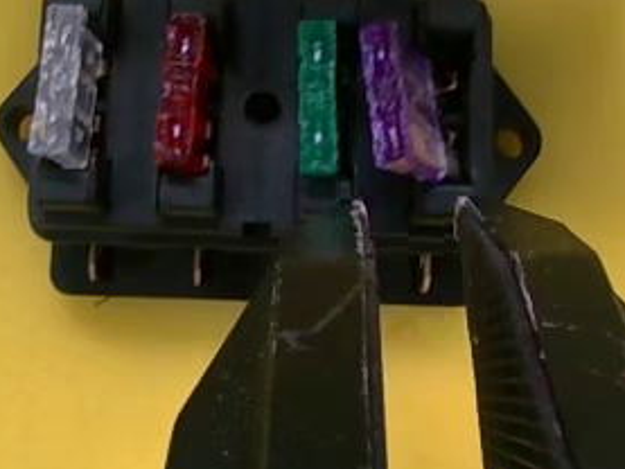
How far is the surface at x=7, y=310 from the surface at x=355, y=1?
7.0cm.
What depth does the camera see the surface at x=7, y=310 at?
13.6cm.
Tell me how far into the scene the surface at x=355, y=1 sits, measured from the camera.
12.8cm.
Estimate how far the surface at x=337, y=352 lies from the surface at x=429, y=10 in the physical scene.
7.1cm.
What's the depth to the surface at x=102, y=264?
13.4cm.
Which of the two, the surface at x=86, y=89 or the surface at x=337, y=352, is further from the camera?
The surface at x=86, y=89.
